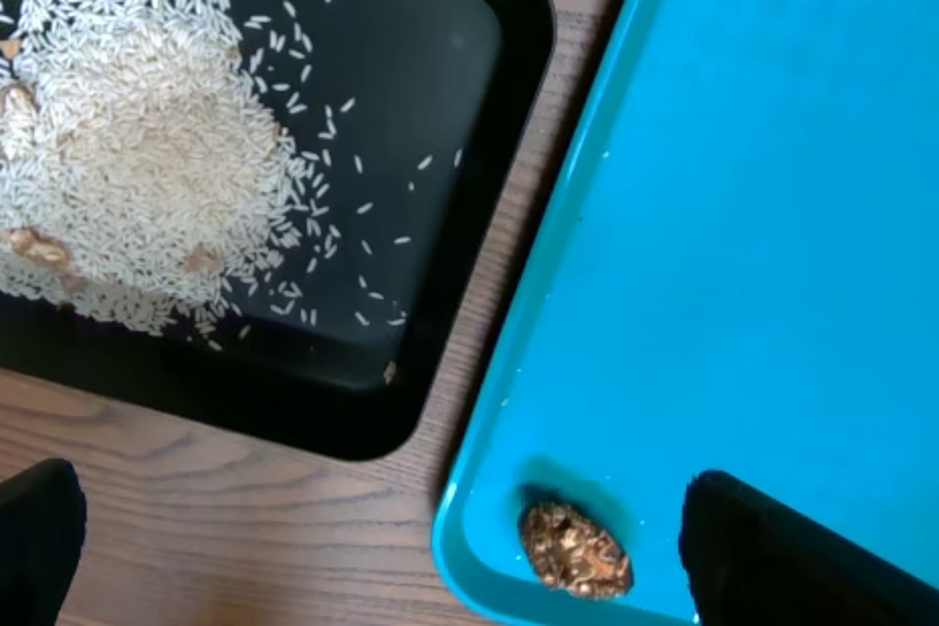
gripper aperture needed for the brown food scrap at pixel [578, 558]? Tell me briefly.
I'd say 3.3 centimetres.
The brown food scrap at pixel [578, 558] length? Tell me briefly.
close to 5.6 centimetres
What is the depth value of the teal tray at pixel [768, 332]? Tell me briefly.
Somewhere near 27.4 centimetres.
What's the camera depth reading for the black tray at pixel [435, 29]? Tell me briefly.
The black tray at pixel [435, 29] sits about 23.9 centimetres away.
depth of the brown food scrap at pixel [578, 558]
Tell me briefly.
27.6 centimetres, roughly.
